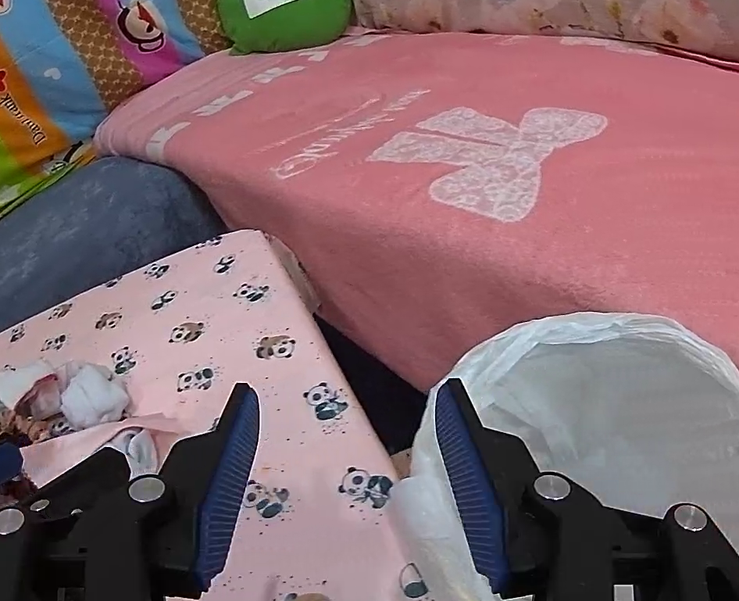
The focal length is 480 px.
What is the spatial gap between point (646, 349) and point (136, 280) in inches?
20.65

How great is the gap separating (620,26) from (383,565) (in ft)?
3.085

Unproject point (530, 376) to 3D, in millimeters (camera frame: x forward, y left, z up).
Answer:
(345, -120, -57)

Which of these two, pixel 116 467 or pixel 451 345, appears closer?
pixel 116 467

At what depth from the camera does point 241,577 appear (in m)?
0.256

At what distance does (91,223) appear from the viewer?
715mm

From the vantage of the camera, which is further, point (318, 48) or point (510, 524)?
point (318, 48)

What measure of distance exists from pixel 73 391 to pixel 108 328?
131 millimetres

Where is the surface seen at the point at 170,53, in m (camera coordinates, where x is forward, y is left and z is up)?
(1.007, 0.484, 0.604)

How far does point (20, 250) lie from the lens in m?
0.699

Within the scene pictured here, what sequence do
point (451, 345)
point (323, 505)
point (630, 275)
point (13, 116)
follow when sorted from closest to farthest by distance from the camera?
point (323, 505) < point (630, 275) < point (451, 345) < point (13, 116)

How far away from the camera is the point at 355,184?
0.497 m

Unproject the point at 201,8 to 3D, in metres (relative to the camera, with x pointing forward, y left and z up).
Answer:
(1.023, 0.424, 0.742)

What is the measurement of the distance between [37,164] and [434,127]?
34.11 inches

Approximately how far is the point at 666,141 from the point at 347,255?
39.6 centimetres

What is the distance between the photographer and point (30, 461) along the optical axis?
27.4 centimetres

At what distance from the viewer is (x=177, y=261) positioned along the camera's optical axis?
1.762ft

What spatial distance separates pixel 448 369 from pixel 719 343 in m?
0.278

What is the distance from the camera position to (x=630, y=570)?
6.8 cm

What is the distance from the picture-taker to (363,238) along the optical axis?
0.488 m

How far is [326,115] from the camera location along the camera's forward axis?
0.678 metres

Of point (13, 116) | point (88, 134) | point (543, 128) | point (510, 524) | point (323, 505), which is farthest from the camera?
point (88, 134)

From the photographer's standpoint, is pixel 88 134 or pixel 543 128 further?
pixel 88 134
